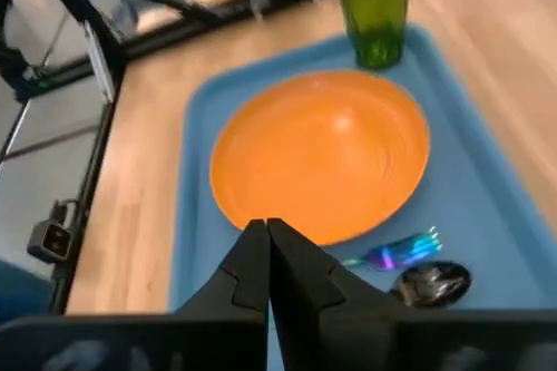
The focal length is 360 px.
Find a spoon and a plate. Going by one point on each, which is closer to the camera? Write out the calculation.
Spoon: pixel (430, 286), depth ≈ 30.5 cm
Plate: pixel (321, 153), depth ≈ 42.9 cm
Depths: 30.5 < 42.9
Answer: spoon
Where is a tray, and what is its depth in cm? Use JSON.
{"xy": [470, 199], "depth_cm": 34.6}
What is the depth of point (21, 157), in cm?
239.6
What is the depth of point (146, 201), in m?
0.509
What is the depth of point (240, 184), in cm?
44.2
